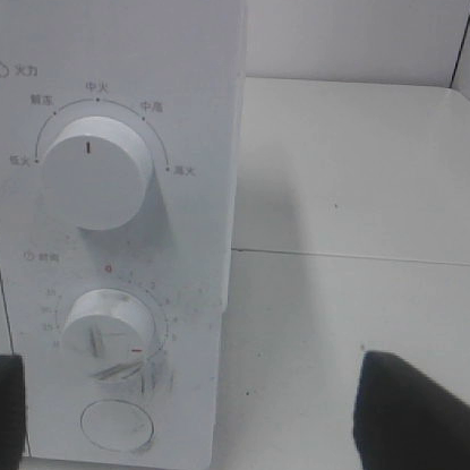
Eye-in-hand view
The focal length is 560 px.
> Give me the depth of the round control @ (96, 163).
18.8 centimeters.
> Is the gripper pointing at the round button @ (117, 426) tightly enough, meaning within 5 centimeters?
Nope.
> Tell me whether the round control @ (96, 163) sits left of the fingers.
Yep.
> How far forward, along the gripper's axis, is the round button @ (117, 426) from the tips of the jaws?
12.6 centimeters.
